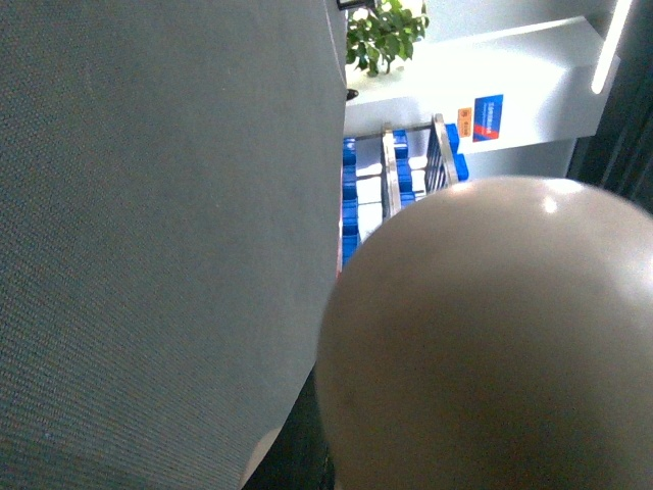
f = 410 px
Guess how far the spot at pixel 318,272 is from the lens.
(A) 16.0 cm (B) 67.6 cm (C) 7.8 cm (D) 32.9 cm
(B)
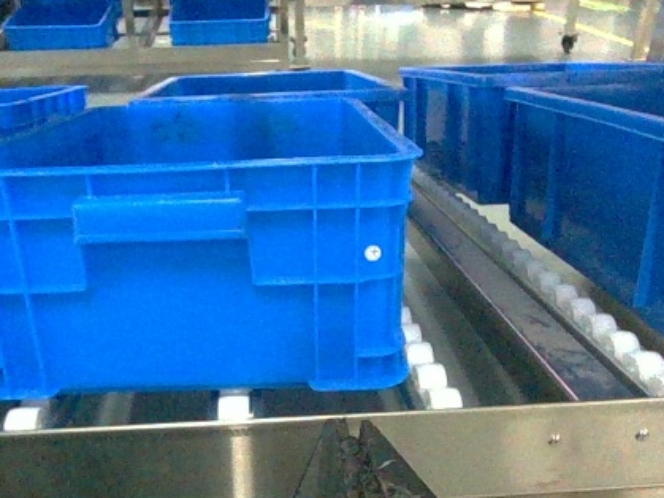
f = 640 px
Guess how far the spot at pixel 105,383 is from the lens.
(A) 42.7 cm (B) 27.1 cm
(A)
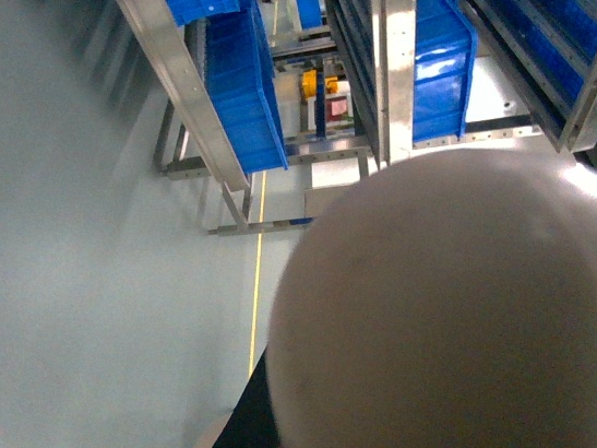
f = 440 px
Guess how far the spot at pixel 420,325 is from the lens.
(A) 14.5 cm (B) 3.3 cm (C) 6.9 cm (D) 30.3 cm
(C)
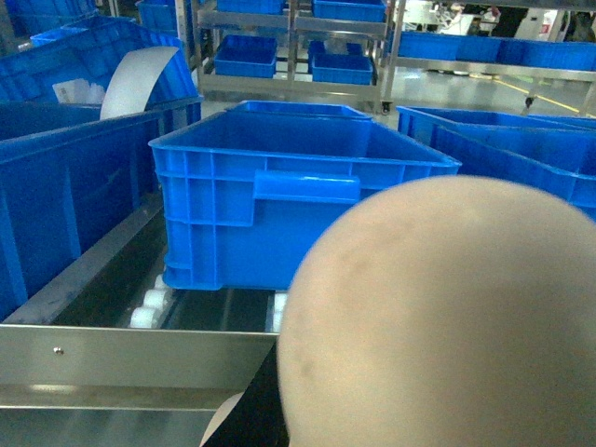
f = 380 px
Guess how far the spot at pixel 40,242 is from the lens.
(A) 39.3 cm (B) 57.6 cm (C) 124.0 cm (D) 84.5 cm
(A)
